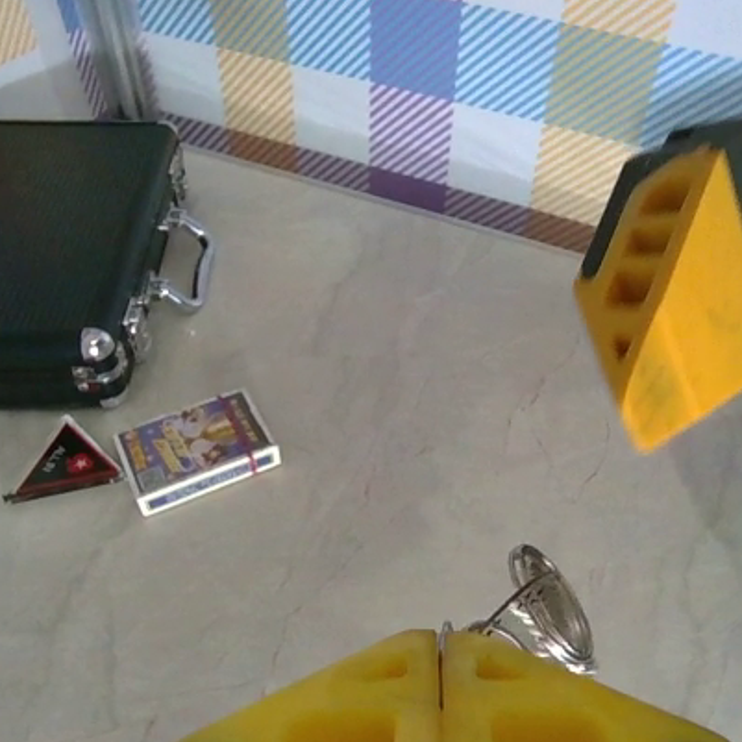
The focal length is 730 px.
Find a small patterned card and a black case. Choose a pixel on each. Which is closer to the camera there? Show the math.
Small patterned card: pixel (210, 445), depth ≈ 45.4 cm
Black case: pixel (12, 245), depth ≈ 50.8 cm
Depths: 45.4 < 50.8
Closer: small patterned card
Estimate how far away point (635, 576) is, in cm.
42.9
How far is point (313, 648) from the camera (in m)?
0.387
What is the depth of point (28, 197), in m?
0.551
